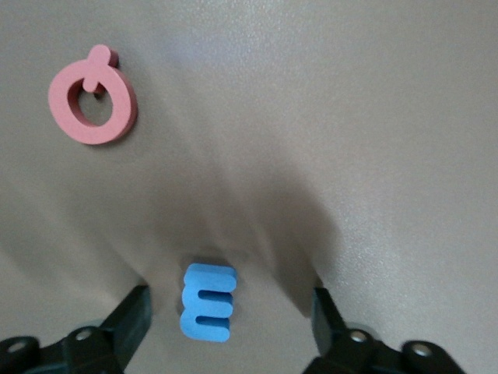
How far is the pink letter near (91, 104) from my fingertips?
12.0 centimetres

